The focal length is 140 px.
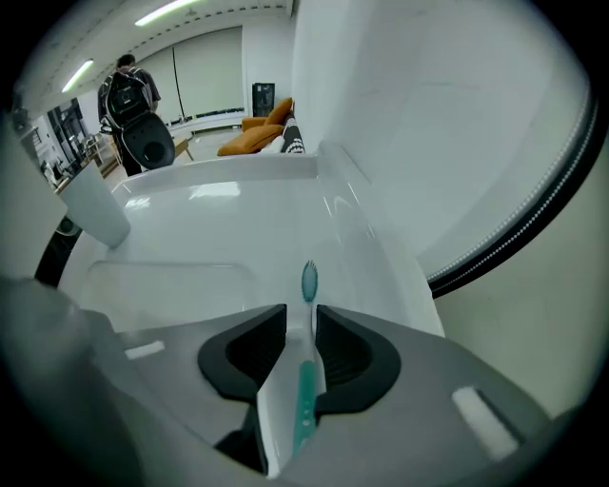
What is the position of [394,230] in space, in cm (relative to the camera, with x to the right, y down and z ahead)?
(8.2, -0.7, 11.8)

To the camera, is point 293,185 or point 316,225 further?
point 293,185

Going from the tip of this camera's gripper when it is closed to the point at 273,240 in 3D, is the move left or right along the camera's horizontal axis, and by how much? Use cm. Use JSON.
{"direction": "left", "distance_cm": 3.0}

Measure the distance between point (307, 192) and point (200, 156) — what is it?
3178 mm

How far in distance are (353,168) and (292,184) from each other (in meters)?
0.10

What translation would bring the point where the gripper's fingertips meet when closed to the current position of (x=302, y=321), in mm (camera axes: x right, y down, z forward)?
(5, 27, 20)

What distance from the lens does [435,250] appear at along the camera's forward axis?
87 mm

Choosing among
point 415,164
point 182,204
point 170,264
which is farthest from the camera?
point 182,204

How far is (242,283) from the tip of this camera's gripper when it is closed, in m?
0.07

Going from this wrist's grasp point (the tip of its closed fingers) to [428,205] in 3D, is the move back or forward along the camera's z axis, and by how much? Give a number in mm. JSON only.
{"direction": "back", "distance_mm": 23}

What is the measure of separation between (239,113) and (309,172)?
4447 mm

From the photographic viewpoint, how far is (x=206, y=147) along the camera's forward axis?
2.41 m

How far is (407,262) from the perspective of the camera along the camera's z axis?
10.0cm

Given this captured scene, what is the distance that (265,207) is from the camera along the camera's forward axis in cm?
19.9

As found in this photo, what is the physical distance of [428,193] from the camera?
82mm

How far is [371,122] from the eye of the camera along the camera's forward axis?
13.4 centimetres

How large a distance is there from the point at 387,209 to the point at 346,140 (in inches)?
5.96

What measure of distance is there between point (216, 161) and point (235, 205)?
10.2 centimetres

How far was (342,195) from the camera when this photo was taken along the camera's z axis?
0.559 ft

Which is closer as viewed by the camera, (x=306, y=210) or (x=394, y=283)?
(x=394, y=283)

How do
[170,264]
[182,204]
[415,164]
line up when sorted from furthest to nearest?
[182,204], [170,264], [415,164]

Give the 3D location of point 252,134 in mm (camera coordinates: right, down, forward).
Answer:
(-432, -880, 1027)

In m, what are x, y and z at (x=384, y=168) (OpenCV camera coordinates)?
(0.083, -0.071, 0.127)

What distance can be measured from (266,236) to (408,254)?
0.15m

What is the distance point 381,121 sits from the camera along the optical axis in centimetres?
11.8

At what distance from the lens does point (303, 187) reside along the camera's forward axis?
0.746ft

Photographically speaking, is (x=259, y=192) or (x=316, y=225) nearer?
(x=316, y=225)
